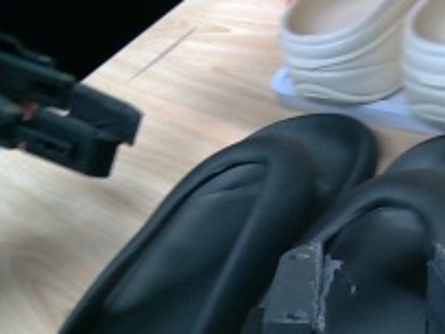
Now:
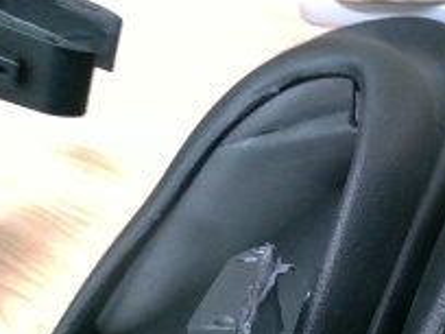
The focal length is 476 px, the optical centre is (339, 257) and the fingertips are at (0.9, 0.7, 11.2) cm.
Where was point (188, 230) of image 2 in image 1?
[167, 250]
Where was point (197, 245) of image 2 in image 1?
[173, 260]
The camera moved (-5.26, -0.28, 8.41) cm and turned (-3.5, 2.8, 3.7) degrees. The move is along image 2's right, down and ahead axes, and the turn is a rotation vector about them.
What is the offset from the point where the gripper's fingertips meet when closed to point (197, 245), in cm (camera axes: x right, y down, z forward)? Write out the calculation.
Match in image 1: (173, 260)
Lens distortion: small
Corrected for the turn = (173, 260) rotated by (3.5, -2.8, -3.7) degrees = (146, 242)
Parallax in x = 146 − 197 = -51 px
Pixels from centre = 146 − 339 = -193 px
Depth = (focal length × move right − pixels from centre × move ahead) / parallax = (476 × (-5.26) − (-193) × 8.41) / (-51) = (-2503.76 − (-1623.13)) / (-51) = -880.63 / (-51) = 17.3 cm
Right of the camera = (x − centre x) × depth / focal length = (197 − 339) × 17.3 / 476 = -5.2 cm
Down from the camera = (y − centre y) × depth / focal length = (245 − 257) × 17.3 / 476 = -0.4 cm
From the fingertips = (right, down, depth) − fingertips = (-5.2, -0.4, 17.3) − (0.9, 0.7, 11.2) = (-6.1, -1.1, 6.1) cm
Would the fingertips close on that exact spot? no
